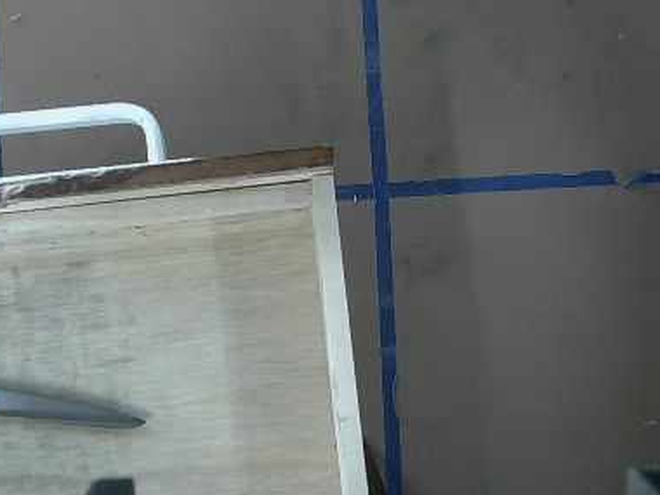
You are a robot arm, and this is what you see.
Could you check if pixel (461, 494) is closer to the camera than 20 centimetres? Reply YES or NO. NO.
Pixel (646, 270) is how far from pixel (494, 127)? Give it in cm. 13.7 centimetres.
I'd like the distance from the camera to pixel (356, 346). Give it in cm. 52.4 centimetres.
Pixel (426, 125) to pixel (607, 54), how far? Give it in cm. 12.6 centimetres.
what depth is pixel (426, 125) at
Give it in cm. 51.5 centimetres.
Looking at this photo, what's the depth of pixel (494, 127)? Give it in cm. 51.7 centimetres.
